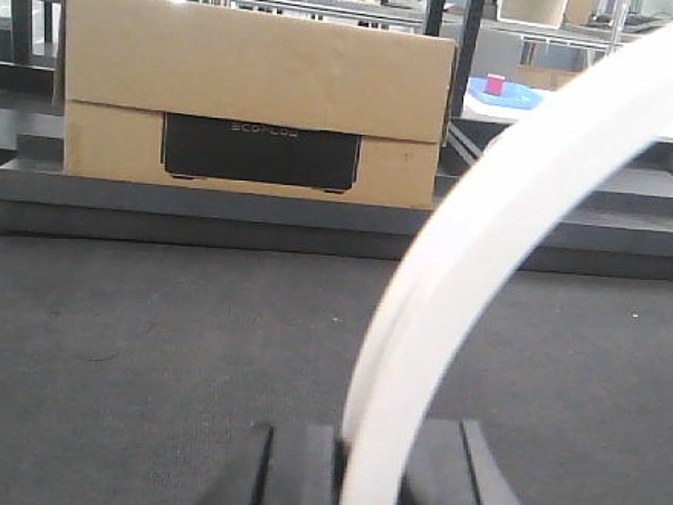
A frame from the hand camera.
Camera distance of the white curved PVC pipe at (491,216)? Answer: From the lens, the white curved PVC pipe at (491,216) is about 8.8 cm away.
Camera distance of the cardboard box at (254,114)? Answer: From the lens, the cardboard box at (254,114) is about 91.6 cm away.
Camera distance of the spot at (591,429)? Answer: From the lens, the spot at (591,429) is about 71.3 cm away.
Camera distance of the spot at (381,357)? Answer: From the lens, the spot at (381,357) is about 9.3 cm away.
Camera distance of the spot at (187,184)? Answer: From the lens, the spot at (187,184) is about 93.2 cm away.
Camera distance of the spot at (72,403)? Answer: From the lens, the spot at (72,403) is about 63.9 cm away.
